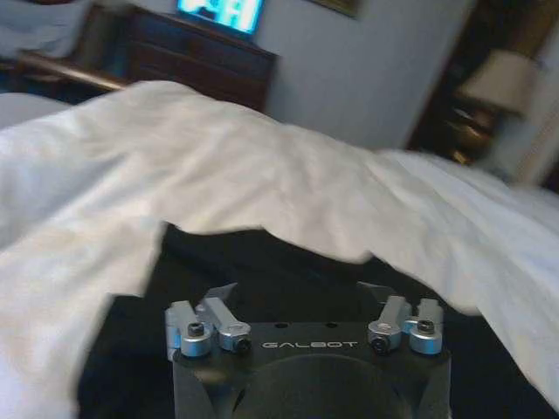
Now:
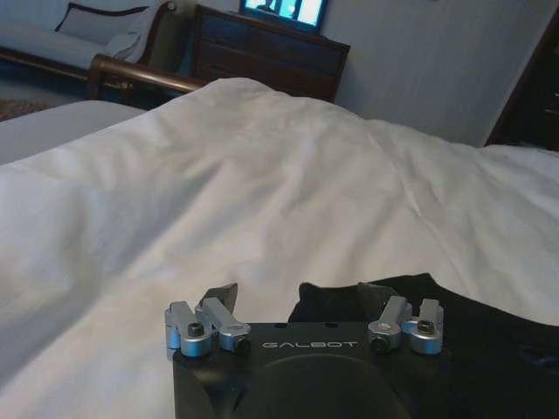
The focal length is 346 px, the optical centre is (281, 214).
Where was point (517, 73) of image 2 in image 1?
[425, 90]
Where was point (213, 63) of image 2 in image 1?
[146, 62]
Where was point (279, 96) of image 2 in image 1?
[200, 99]
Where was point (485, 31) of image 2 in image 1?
[398, 52]
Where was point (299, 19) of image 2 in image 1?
[234, 26]
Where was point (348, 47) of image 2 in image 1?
[277, 56]
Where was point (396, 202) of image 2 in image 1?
[270, 186]
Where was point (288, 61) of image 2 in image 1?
[221, 65]
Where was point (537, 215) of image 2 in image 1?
[387, 201]
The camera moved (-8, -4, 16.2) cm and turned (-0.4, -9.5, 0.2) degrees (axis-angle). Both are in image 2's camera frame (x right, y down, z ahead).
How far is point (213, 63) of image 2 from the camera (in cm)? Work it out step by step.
Same point in image 1: (146, 62)
Lens distortion: small
Without the rotation = (146, 62) rotated by (0.4, 9.5, -0.2) degrees = (208, 67)
Parallax in x = 208 - 213 = -5 px, too small to triangulate
Depth by eye ≈ 260.0 cm
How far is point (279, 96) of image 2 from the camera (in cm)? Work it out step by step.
Same point in image 1: (200, 99)
Lens distortion: small
Without the rotation = (200, 99) rotated by (0.4, 9.5, -0.2) degrees = (258, 99)
Parallax in x = 258 - 279 = -21 px
Pixels from centre = 258 - 281 = -23 px
Depth = (focal length · move right - pixels from centre · move ahead) / parallax = (346 · (-8) - (-23) · 16.2) / (-21) = (-2768 - (-372.6)) / (-21) = -2395.4 / (-21) = 114.1 cm
